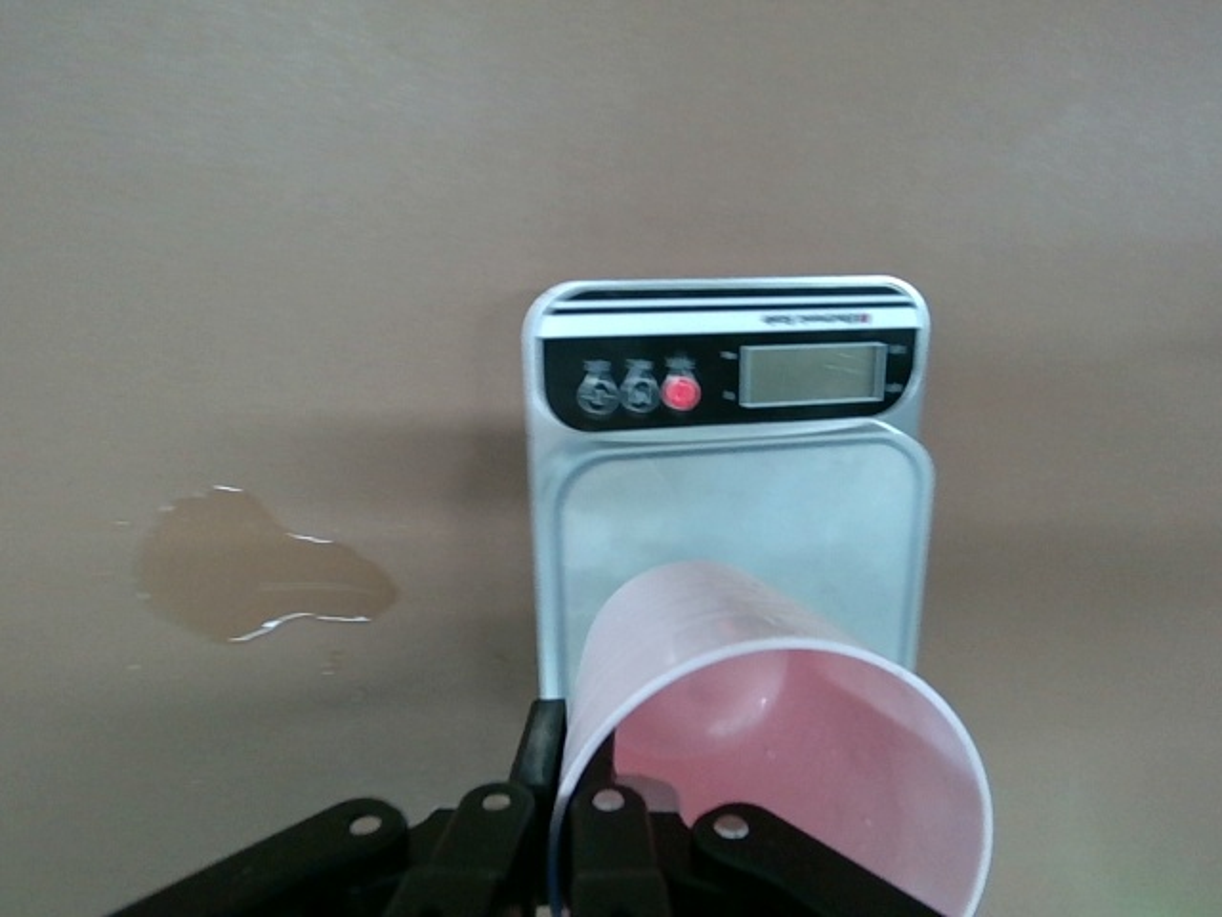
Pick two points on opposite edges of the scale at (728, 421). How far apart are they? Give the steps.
True size ~ 14.6 cm
Edges: (530, 490), (931, 479)
Size in pixels = sqrt((931 - 530)**2 + (490 - 479)**2) = 401 px
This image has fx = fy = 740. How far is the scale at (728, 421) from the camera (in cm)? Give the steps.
Depth = focal length * true size / size in pixels = 740 * 14.6 / 401 = 26.9 cm
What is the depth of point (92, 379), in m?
0.238
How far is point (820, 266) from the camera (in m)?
0.277
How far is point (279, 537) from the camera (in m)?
0.264
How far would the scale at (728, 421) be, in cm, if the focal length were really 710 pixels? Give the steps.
Depth = focal length * true size / size in pixels = 710 * 14.6 / 401 = 25.9 cm
